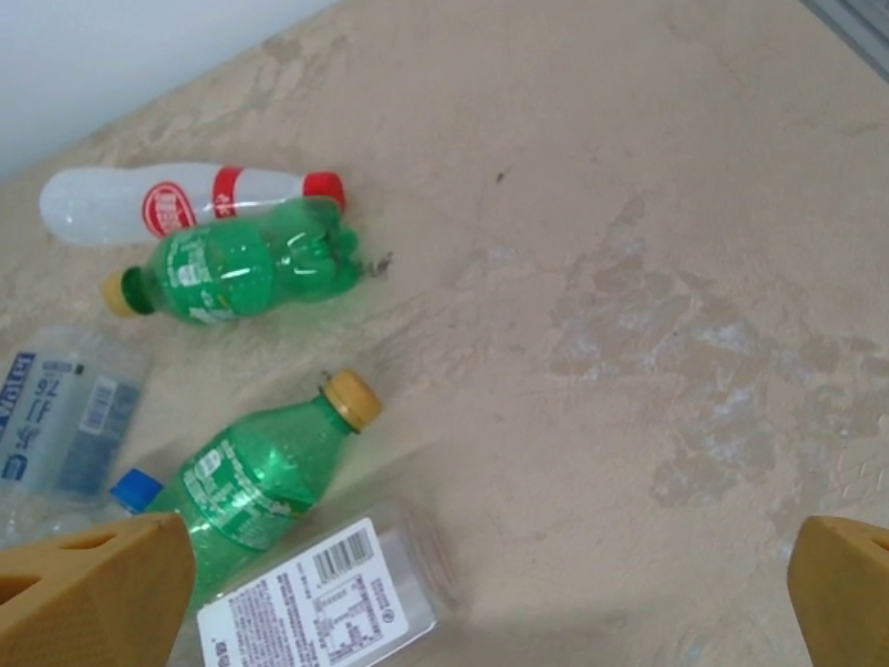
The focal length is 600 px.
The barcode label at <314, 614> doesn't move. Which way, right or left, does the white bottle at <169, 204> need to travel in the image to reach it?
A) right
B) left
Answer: A
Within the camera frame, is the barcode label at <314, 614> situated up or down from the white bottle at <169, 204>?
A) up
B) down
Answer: B
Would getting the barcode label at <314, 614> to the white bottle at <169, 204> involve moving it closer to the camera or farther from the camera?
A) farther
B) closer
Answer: A
